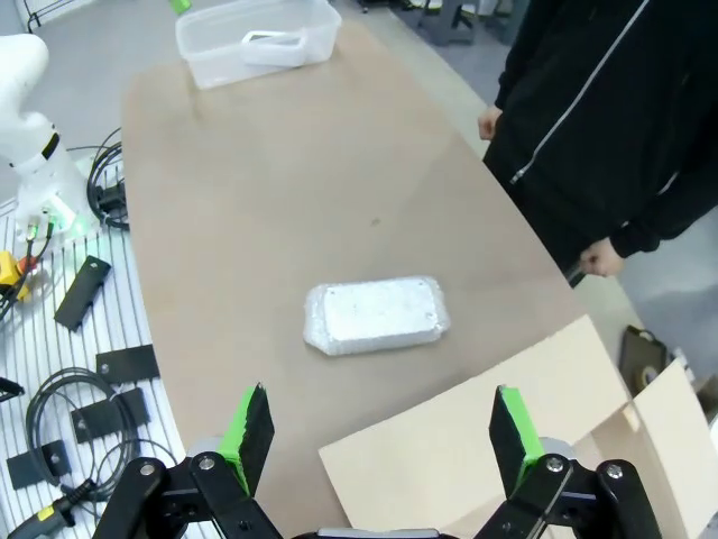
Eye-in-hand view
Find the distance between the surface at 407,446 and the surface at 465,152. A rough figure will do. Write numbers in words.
fifty-three centimetres
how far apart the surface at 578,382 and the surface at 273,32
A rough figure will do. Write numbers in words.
eighty-six centimetres
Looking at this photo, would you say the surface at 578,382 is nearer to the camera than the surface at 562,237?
yes
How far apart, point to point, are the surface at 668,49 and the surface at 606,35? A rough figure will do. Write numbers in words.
ten centimetres
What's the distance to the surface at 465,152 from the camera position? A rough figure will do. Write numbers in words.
sixty-nine centimetres
